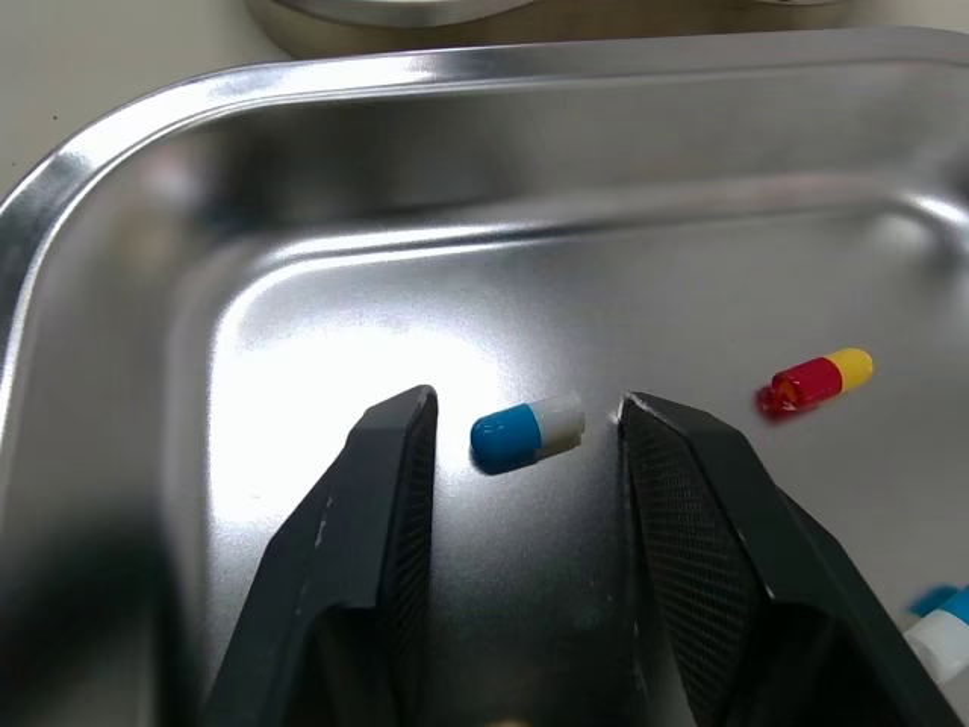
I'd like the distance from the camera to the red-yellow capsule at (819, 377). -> about 10.7 cm
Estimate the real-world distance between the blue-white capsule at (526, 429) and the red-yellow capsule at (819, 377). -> about 5.5 cm
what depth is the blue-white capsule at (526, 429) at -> about 10.2 cm
